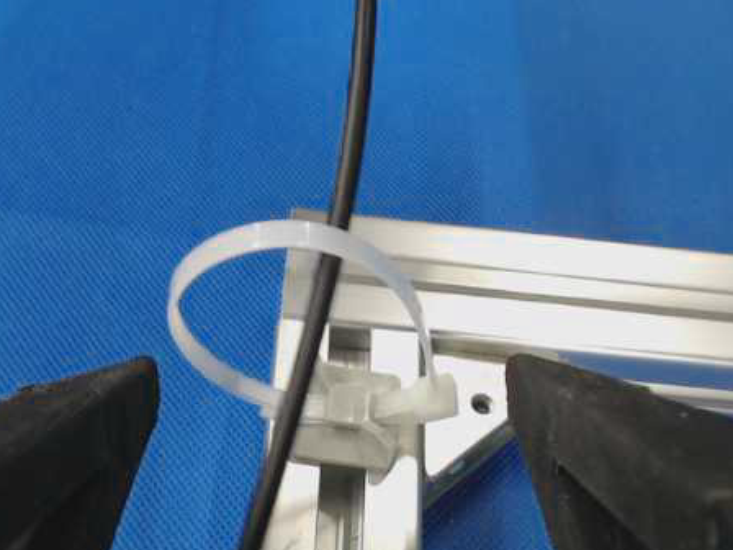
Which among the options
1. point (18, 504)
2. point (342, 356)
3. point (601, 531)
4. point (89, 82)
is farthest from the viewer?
point (89, 82)

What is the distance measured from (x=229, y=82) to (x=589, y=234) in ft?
0.338

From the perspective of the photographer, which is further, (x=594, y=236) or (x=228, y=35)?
(x=228, y=35)

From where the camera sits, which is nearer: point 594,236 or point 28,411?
point 28,411

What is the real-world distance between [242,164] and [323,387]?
9.1 cm

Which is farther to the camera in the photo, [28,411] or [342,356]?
[342,356]

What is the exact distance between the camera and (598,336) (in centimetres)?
21.7

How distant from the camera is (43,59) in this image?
0.284m

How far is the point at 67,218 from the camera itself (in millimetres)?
253

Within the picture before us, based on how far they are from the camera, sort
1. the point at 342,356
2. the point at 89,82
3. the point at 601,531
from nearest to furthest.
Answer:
the point at 601,531 < the point at 342,356 < the point at 89,82

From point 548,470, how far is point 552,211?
0.144 metres

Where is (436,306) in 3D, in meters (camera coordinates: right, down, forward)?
(0.014, 0.007, 0.217)

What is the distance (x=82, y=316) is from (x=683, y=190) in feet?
0.514

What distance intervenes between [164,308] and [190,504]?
0.161 feet

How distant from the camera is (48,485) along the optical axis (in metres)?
0.107

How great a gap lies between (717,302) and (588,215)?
0.056 metres

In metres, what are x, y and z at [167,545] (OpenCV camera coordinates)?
(-0.039, 0.054, 0.208)

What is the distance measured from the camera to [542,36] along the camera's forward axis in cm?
31.2

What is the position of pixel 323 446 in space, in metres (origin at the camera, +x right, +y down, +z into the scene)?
(-0.008, 0.031, 0.191)

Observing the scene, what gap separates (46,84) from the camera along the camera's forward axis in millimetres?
279

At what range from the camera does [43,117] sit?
27.2 cm

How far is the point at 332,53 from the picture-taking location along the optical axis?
29.8cm

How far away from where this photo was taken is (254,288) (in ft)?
0.813
